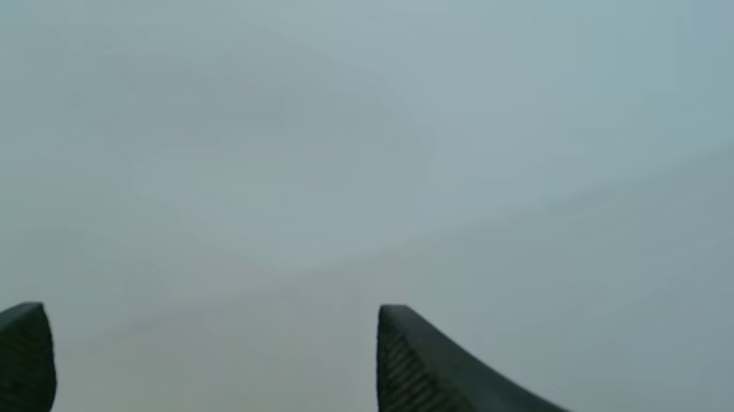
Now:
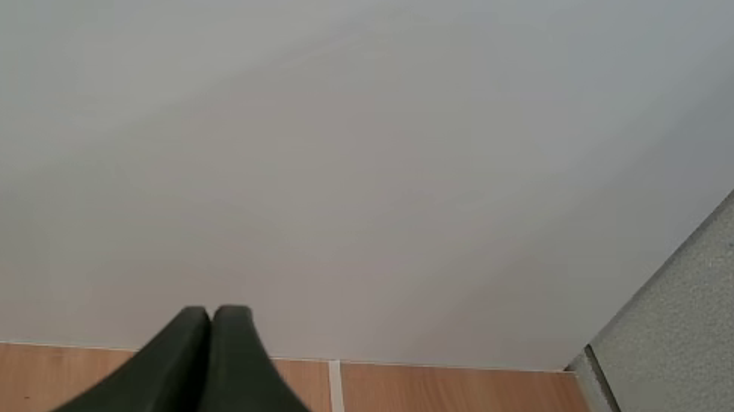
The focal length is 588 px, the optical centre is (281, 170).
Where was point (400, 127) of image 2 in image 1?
[565, 340]
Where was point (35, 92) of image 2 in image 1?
[145, 253]
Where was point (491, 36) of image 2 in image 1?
[701, 252]
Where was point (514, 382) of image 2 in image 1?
out of view
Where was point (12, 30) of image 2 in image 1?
[133, 190]
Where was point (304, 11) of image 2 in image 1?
[466, 202]
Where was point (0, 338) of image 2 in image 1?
out of view
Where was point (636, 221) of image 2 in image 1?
out of view
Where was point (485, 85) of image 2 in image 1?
[684, 305]
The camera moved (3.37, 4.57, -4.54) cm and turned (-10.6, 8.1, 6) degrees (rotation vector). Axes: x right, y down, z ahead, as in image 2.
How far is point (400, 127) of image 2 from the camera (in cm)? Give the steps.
Match in image 1: (565, 340)
Lens distortion: small
Without the rotation = (565, 340) rotated by (10.6, -8.1, -6) degrees = (471, 197)
Disparity in x = 471 - 400 = 71 px
Pixels from centre = 471 - 281 = 190 px
Depth = (focal length * move right - pixels from centre * move ahead) / disparity = (588 * 3.37 - 190 * (-4.54)) / 71 = (1981.56 - (-862.6)) / 71 = 2844.16 / 71 = 40.1 cm
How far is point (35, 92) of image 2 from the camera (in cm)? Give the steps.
Match in image 1: (145, 253)
Lens distortion: small
Without the rotation = (145, 253) rotated by (10.6, -8.1, -6) degrees = (60, 164)
Disparity in y = 164 - 92 = 72 px
Pixels from centre = 164 - 170 = -6 px
Depth = (focal length * move down - pixels from centre * move ahead) / disparity = (588 * 4.57 - (-6) * (-4.54)) / 72 = (2687.16 - 27.24) / 72 = 2659.92 / 72 = 36.9 cm
